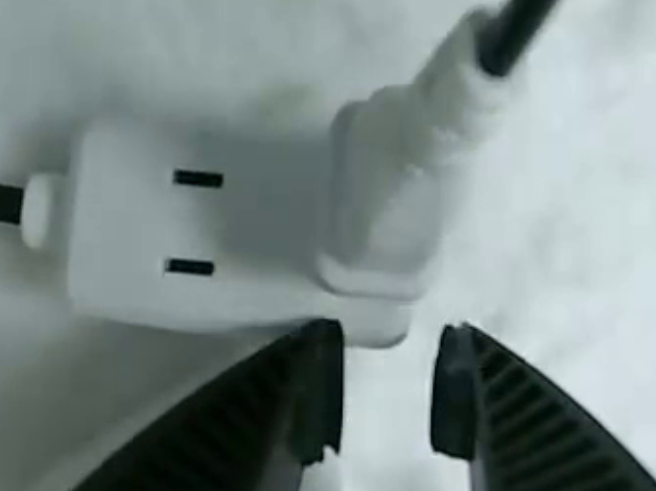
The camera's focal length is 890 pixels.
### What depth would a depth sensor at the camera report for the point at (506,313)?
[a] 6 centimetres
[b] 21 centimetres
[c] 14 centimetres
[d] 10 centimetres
[c] 14 centimetres

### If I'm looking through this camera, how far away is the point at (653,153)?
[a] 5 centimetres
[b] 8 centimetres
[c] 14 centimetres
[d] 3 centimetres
[c] 14 centimetres

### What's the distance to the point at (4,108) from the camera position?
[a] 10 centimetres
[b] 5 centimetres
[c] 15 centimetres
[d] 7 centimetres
[c] 15 centimetres

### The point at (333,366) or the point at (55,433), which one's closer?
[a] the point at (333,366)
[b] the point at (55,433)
[a] the point at (333,366)

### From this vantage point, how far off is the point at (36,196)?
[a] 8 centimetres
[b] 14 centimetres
[b] 14 centimetres

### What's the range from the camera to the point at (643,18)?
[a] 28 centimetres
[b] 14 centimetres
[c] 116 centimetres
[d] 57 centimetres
[b] 14 centimetres

